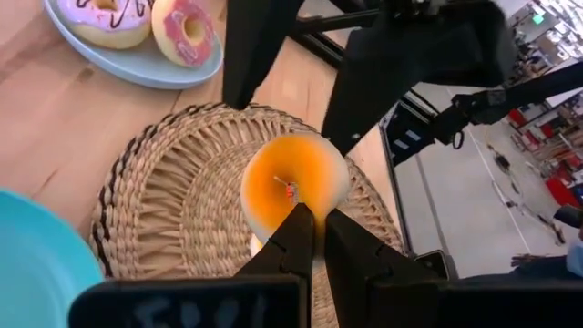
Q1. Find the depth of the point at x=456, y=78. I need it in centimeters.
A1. 16

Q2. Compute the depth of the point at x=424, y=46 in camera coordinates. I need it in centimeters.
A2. 12

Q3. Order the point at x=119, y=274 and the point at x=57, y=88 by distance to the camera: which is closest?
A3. point at x=119, y=274

